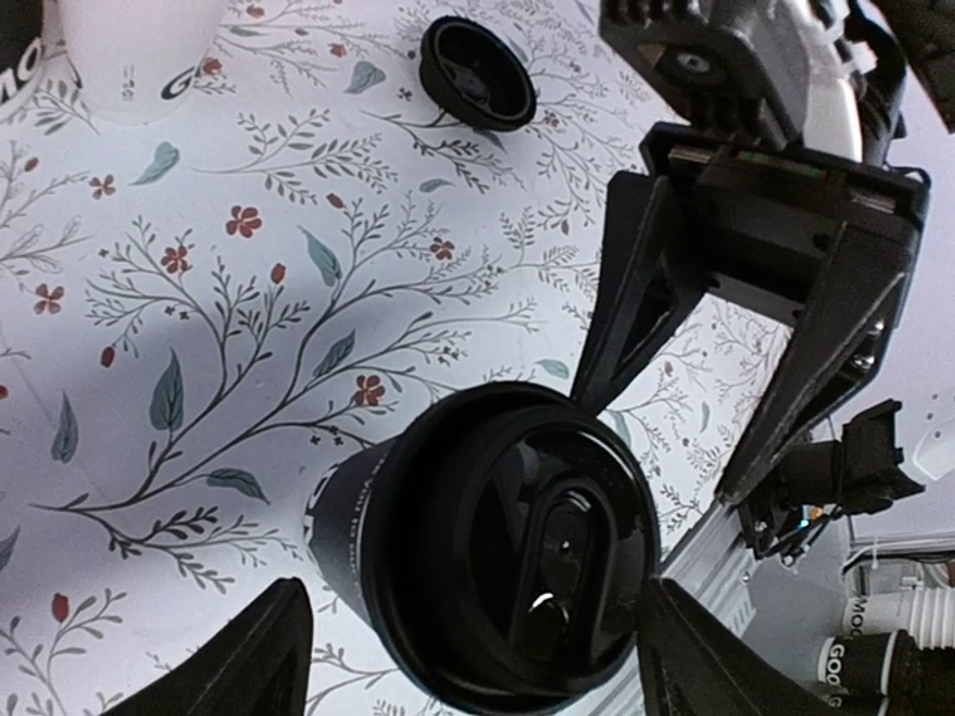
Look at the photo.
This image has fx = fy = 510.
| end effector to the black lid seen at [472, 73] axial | 29.2 cm |
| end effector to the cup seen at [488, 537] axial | 1.2 cm |
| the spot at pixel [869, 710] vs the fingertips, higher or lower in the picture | lower |
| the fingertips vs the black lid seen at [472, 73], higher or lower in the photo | lower |
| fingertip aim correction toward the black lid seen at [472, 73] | 0.2 cm left / 12.2 cm up |
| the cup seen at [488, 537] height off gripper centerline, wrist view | 0.9 cm up |
